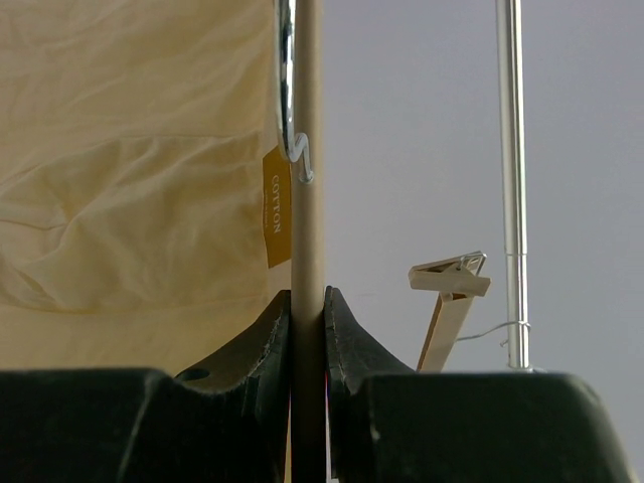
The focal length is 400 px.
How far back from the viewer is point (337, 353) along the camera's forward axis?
8.6 cm

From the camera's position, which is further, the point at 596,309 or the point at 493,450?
the point at 596,309

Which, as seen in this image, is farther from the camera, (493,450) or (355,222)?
(355,222)

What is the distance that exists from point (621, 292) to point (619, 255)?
0.06m

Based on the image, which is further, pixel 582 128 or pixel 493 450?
pixel 582 128

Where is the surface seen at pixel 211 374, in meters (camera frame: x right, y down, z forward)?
(-0.021, 0.024, 0.074)

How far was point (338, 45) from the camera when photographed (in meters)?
0.63

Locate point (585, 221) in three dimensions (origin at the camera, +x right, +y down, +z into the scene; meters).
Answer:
(0.432, -0.037, 0.652)

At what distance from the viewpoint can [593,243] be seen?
65.3cm

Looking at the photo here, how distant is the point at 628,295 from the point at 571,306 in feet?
0.32

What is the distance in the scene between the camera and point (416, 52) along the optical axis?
2.055ft

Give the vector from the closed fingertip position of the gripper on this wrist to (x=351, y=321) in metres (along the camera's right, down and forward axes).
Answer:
(0.013, 0.001, -0.042)

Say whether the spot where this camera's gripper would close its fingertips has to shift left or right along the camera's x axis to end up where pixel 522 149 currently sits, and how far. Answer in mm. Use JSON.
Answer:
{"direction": "right", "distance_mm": 188}

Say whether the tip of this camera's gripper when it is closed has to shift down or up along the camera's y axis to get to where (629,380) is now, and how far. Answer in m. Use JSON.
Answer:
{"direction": "down", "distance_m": 0.211}

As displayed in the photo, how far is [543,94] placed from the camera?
64.1cm

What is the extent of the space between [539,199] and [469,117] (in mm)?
179

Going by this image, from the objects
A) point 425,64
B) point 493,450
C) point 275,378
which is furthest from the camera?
point 425,64

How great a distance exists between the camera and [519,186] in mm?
368

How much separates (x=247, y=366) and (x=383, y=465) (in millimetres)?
52

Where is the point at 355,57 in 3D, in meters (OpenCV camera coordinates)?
(0.050, -0.297, 0.629)

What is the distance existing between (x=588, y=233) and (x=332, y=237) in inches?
16.71

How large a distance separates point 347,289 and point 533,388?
2.023ft

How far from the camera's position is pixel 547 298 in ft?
2.15

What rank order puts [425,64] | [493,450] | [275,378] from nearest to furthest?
[493,450] < [275,378] < [425,64]

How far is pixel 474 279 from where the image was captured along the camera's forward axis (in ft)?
0.97

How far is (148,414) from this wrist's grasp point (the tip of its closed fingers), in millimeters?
115

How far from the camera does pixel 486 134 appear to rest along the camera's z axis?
2.079ft
